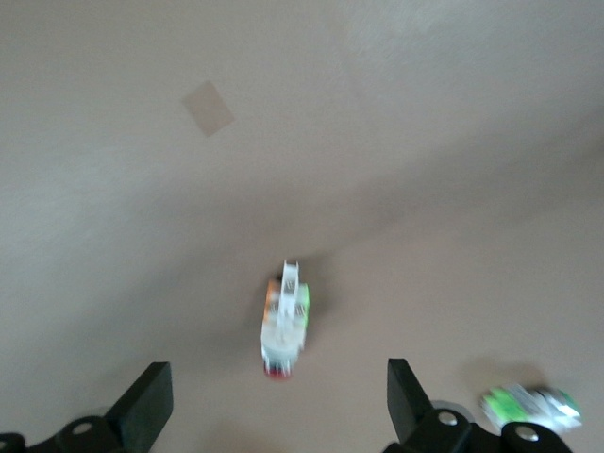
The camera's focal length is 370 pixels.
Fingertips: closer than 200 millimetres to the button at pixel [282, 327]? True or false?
True
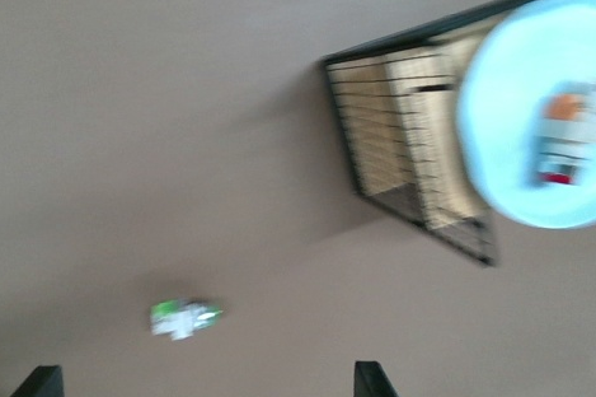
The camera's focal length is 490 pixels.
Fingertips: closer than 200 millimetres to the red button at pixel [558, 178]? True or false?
False
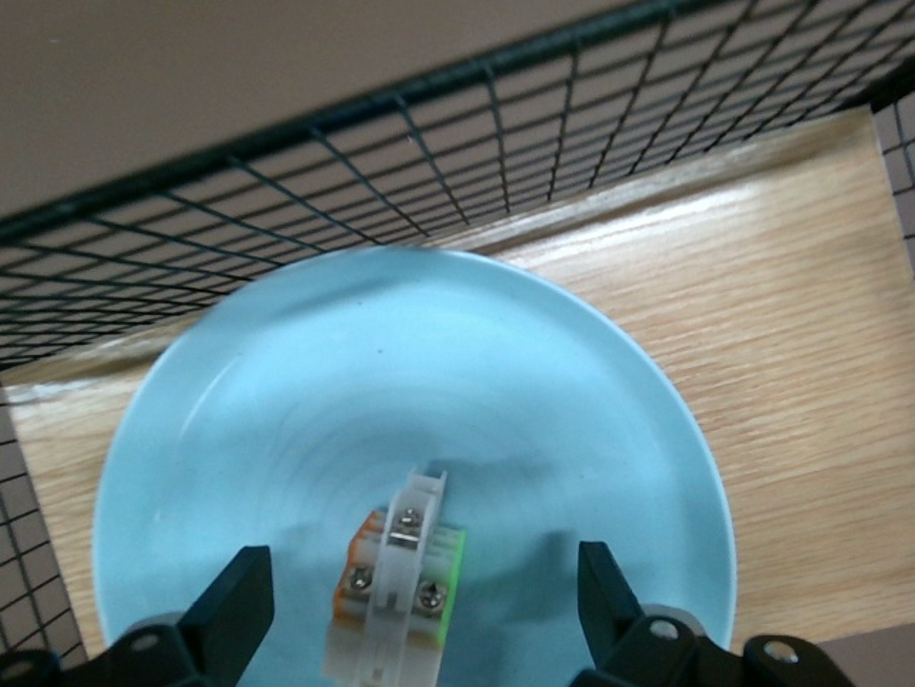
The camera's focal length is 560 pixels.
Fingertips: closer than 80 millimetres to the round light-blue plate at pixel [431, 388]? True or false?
True
